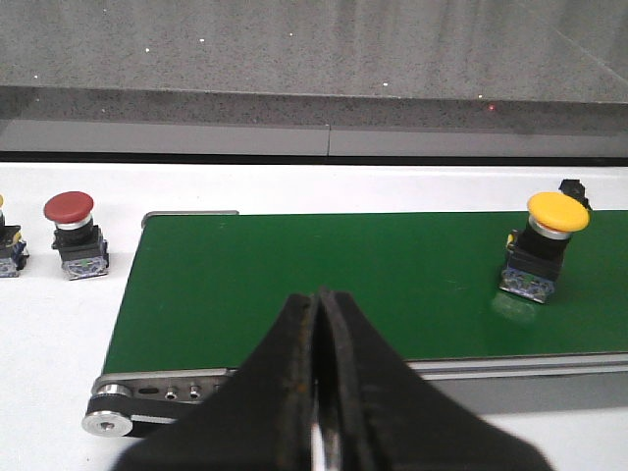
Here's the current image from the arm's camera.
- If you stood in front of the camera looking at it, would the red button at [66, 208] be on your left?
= no
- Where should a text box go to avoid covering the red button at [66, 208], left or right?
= right
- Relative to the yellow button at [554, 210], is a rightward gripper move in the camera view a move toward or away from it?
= toward
